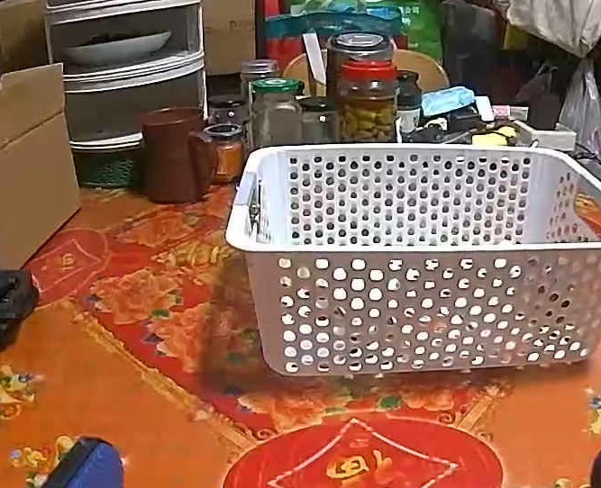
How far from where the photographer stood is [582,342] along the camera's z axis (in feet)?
1.26

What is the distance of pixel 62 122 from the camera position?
0.65 meters

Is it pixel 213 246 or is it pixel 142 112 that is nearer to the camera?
pixel 213 246

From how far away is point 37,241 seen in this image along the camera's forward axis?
1.993 ft

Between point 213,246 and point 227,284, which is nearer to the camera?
point 227,284

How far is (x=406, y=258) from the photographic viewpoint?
0.34m

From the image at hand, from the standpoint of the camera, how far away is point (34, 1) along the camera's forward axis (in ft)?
3.39

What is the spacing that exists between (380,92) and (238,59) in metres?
0.48

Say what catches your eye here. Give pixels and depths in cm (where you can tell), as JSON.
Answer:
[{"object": "white perforated plastic basket", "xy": [435, 251], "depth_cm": 33.2}, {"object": "glass jars", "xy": [366, 91]}]

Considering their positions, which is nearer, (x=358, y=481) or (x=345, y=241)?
(x=358, y=481)

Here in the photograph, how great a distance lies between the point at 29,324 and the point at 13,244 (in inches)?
4.70

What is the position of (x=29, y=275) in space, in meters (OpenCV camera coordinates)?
(-0.281, 0.028, 0.523)

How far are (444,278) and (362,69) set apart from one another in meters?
0.53

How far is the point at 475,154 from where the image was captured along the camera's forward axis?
20.29 inches

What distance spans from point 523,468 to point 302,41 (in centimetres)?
110.8

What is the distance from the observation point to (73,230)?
2.167 feet

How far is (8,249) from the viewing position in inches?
21.61

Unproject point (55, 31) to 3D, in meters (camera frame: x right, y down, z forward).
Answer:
(-0.354, -0.304, 0.696)
